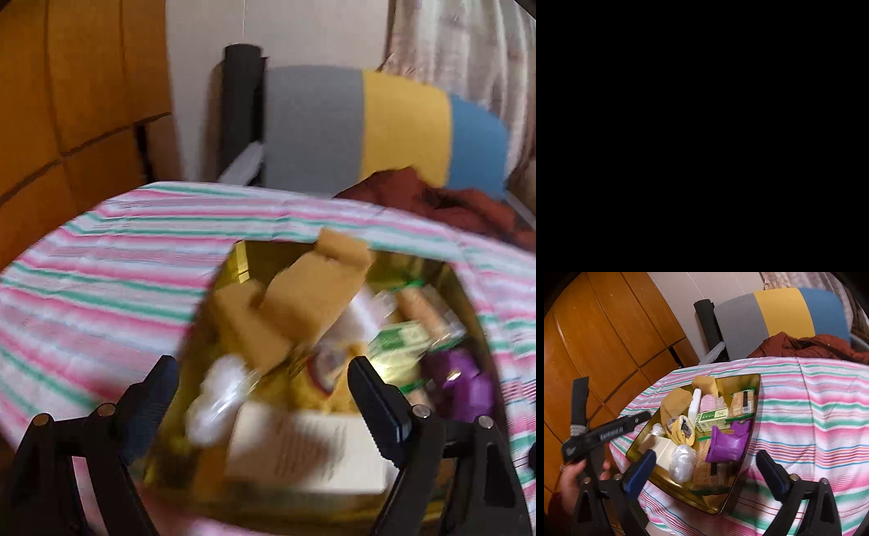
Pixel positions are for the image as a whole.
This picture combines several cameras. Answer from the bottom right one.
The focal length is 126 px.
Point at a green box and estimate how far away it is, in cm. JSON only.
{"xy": [712, 418], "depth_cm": 24.6}
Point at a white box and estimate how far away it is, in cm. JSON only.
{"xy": [664, 448], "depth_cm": 19.9}
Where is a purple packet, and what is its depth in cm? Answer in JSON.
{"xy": [728, 444], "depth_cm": 16.5}
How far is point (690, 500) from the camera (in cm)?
16.6
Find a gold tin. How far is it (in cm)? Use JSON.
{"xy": [755, 381], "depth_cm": 26.9}
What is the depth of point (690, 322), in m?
1.114
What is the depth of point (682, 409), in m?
0.278
